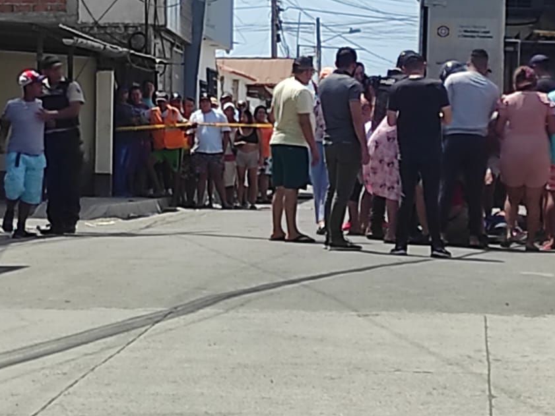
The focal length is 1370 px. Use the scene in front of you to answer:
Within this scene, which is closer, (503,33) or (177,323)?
(177,323)

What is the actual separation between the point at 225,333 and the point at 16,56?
1509 cm

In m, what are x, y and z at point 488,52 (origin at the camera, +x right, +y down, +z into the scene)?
(2.74, -2.03, 17.61)

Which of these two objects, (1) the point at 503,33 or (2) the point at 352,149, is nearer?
(2) the point at 352,149

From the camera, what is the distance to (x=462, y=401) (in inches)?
254

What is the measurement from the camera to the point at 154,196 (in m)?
21.9

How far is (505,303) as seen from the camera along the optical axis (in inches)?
370

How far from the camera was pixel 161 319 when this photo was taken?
860cm

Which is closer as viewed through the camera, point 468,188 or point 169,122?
point 468,188

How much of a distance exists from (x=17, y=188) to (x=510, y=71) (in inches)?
275

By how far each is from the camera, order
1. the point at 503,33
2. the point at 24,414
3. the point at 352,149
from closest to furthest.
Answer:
the point at 24,414, the point at 352,149, the point at 503,33

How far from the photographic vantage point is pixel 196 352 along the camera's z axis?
7.54m

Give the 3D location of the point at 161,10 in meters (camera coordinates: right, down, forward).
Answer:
(-2.46, -4.19, 29.08)

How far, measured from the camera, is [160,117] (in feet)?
71.3

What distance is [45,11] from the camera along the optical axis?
92.1ft

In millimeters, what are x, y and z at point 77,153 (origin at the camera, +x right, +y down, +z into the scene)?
(-2089, -569, 14463)

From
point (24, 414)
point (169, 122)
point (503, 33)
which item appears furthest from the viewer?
point (169, 122)

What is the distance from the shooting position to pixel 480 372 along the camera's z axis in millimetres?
7116

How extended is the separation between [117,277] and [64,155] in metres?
4.20

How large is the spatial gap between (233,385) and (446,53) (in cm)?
1146

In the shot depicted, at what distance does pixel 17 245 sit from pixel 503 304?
225 inches

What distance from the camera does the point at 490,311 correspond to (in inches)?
357

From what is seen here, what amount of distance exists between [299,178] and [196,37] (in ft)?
72.3
